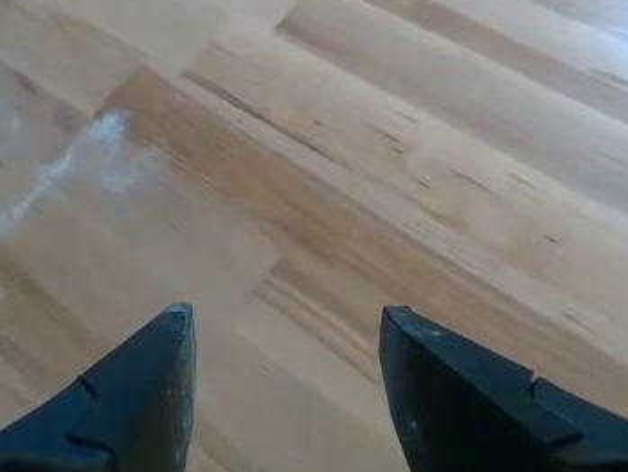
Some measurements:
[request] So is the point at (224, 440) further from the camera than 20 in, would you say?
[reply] no
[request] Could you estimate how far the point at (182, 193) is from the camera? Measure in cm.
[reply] about 25.9 cm
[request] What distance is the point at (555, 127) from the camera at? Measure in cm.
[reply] about 27.8 cm
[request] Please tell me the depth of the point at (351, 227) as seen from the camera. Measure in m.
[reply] about 0.255 m
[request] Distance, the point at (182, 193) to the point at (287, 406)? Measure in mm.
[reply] about 103 mm
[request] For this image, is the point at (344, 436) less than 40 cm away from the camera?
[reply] yes
